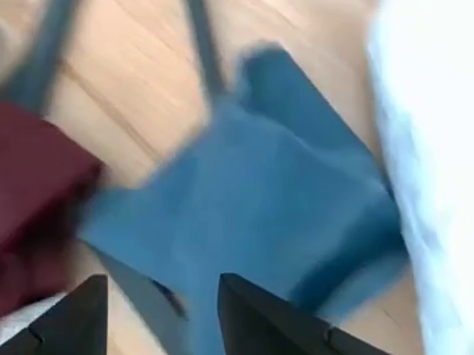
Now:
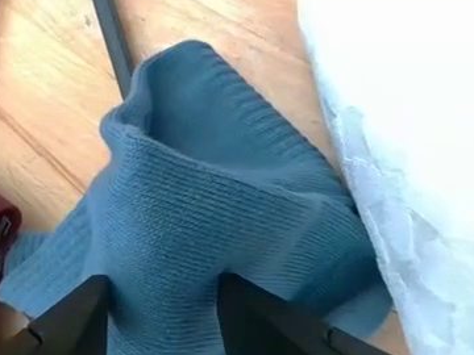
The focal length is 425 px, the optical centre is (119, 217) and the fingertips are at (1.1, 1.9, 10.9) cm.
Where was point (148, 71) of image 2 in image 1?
[246, 66]
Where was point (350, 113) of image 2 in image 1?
[403, 119]
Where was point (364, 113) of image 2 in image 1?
[414, 120]
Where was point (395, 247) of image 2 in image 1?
[423, 220]
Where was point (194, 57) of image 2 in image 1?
[277, 58]
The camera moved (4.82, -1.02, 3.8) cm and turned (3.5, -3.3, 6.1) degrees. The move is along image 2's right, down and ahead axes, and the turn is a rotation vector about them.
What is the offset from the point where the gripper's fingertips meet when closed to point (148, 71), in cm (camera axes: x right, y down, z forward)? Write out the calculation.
Match in image 1: (246, 66)
Lens distortion: small
Without the rotation = (246, 66) rotated by (-3.5, 3.3, -6.1) degrees = (255, 78)
Disparity in x = 255 - 148 = 107 px
Pixels from centre = 255 - 119 = 136 px
Depth = (focal length · move right - pixels from centre · move ahead) / disparity = (425 · 4.82 - 136 · 3.8) / 107 = (2048.5 - 516.8) / 107 = 1531.7 / 107 = 14.3 cm
Right of the camera = (x - centre x) · depth / focal length = (148 - 119) · 14.3 / 425 = 1.0 cm
Down from the camera = (y - centre y) · depth / focal length = (71 - 217) · 14.3 / 425 = -4.9 cm
Offset = (right, down, depth) - fingertips = (1.0, -4.9, 14.3) - (1.1, 1.9, 10.9) = (-0.1, -6.8, 3.4) cm
Would closing now pinch that exact spot? no
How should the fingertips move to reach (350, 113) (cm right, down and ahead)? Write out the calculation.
Match in image 1: (403, 119)
Lens distortion: small
Without the rotation = (403, 119) rotated by (-3.5, 3.3, -6.1) degrees = (424, 111)
Disparity in x = 424 - 350 = 74 px
Pixels from centre = 424 - 119 = 305 px
Depth = (focal length · move right - pixels from centre · move ahead) / disparity = (425 · 4.82 - 305 · 3.8) / 74 = (2048.5 - 1159) / 74 = 889.5 / 74 = 12.0 cm
Right of the camera = (x - centre x) · depth / focal length = (350 - 119) · 12.0 / 425 = 6.5 cm
Down from the camera = (y - centre y) · depth / focal length = (113 - 217) · 12.0 / 425 = -2.9 cm
Offset = (right, down, depth) - fingertips = (6.5, -2.9, 12.0) - (1.1, 1.9, 10.9) = (5.4, -4.8, 1.1) cm
Would closing now pinch that exact spot? no
